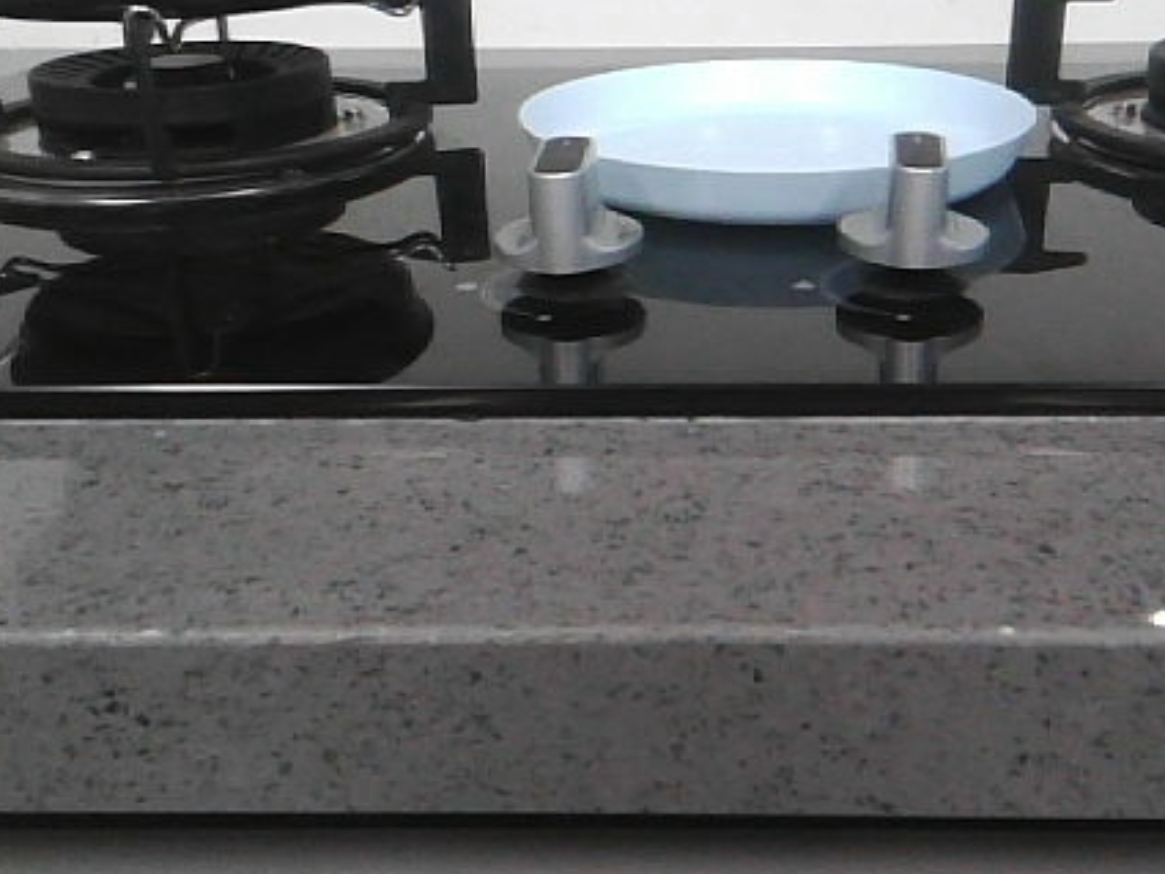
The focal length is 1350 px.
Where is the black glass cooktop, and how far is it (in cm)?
(722, 319), 86.1 cm
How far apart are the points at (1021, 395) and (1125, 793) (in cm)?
9.8
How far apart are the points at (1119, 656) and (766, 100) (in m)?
0.378
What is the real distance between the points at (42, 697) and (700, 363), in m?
0.644
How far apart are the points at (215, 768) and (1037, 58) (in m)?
0.407
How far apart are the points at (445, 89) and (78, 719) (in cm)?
35.6
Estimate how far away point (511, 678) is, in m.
0.237
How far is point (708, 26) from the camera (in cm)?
78.3
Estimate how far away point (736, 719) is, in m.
0.239
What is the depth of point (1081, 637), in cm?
23.4
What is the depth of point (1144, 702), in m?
0.237
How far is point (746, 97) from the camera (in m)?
0.567
